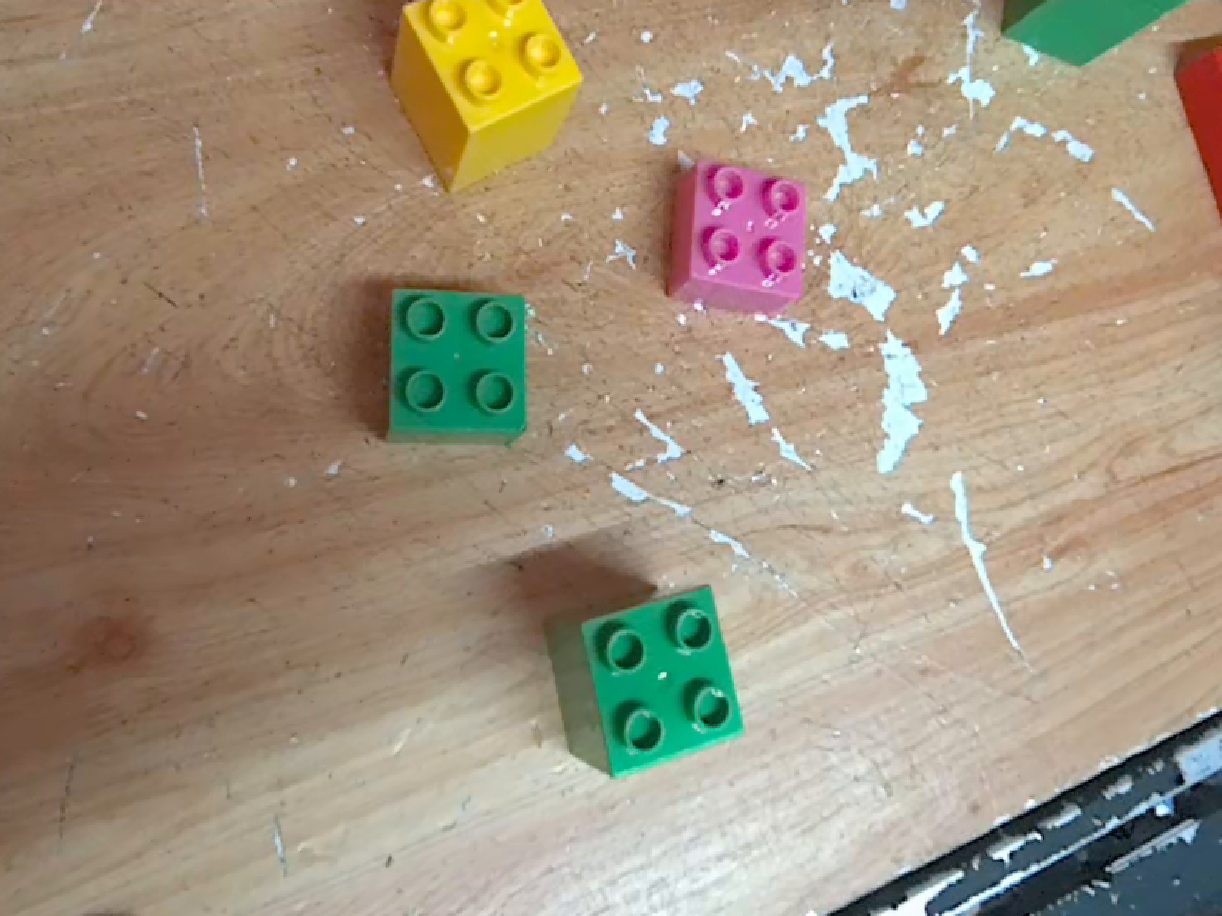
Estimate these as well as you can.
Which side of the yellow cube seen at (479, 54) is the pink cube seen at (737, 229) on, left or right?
right
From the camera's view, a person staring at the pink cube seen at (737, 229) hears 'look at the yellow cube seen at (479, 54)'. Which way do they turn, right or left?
left
